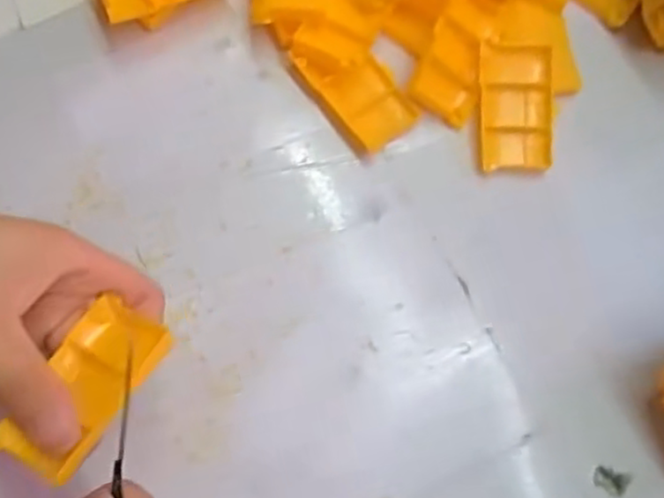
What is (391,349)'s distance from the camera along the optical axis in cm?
32.6

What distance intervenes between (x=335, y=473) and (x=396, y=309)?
8.0 centimetres

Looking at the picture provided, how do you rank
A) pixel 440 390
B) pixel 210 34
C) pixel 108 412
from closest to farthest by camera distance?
pixel 108 412, pixel 440 390, pixel 210 34

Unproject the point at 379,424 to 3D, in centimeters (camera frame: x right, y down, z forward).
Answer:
(2.1, 8.0, 31.6)

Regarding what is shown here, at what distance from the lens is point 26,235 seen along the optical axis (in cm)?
24.1

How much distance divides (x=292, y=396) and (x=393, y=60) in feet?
0.577

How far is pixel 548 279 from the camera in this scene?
343mm

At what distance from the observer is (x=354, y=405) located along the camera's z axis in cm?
31.8

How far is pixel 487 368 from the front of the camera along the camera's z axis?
32.8cm

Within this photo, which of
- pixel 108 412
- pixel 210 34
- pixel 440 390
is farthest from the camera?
pixel 210 34

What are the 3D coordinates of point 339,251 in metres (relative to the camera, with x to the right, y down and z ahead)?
(0.003, 0.001, 0.337)

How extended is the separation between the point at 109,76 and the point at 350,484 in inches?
9.14

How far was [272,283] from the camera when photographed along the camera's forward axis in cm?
33.1

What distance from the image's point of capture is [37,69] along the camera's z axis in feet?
1.133

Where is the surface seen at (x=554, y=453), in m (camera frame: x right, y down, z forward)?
(0.100, 0.092, 0.320)

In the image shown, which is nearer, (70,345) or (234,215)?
(70,345)

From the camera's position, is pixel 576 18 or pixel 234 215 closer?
pixel 234 215

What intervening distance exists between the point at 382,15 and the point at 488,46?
5.5 centimetres

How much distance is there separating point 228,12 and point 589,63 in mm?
190

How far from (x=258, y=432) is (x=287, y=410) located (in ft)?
0.054

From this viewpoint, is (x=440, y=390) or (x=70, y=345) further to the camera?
(x=440, y=390)

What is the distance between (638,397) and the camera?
331mm

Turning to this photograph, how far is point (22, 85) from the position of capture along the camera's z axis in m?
0.342
